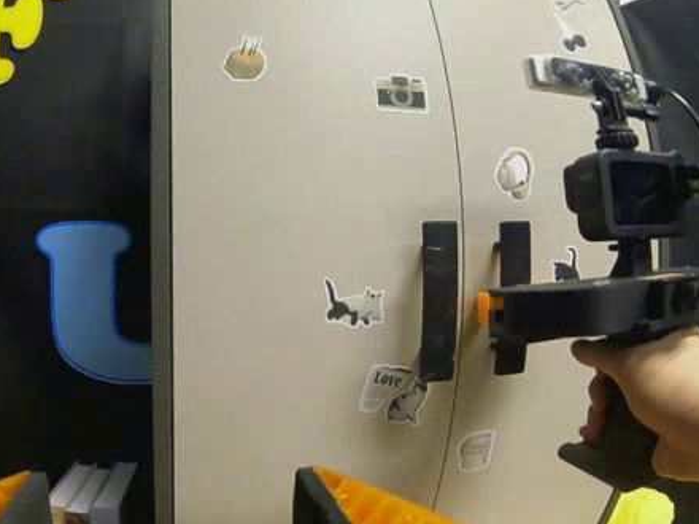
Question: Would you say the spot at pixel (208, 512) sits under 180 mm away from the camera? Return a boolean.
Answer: false

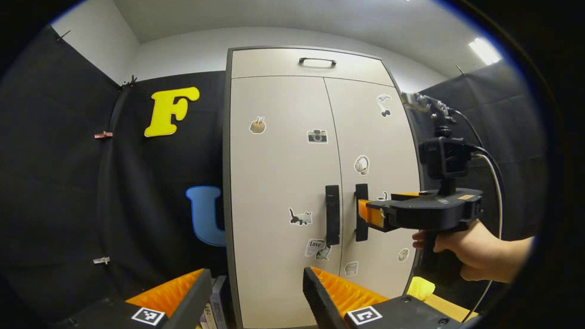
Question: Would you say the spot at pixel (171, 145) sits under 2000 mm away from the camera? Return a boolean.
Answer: true

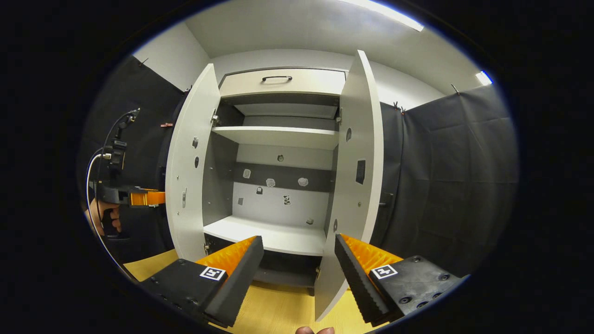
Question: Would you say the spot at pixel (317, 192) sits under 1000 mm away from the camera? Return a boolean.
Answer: true

